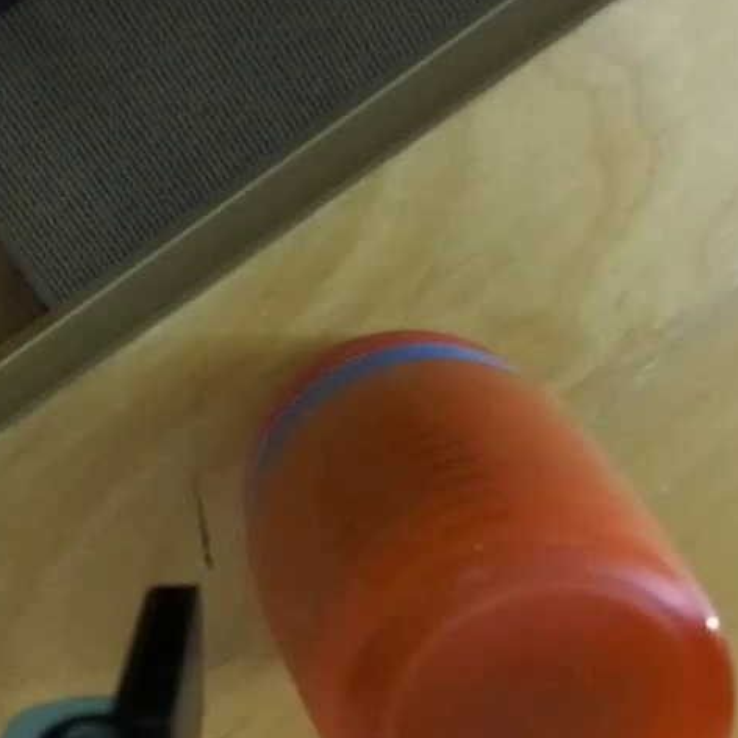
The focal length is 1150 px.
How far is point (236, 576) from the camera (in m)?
0.28
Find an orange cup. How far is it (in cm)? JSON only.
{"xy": [494, 626], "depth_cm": 15.6}
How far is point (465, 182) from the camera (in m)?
0.25
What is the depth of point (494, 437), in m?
0.18
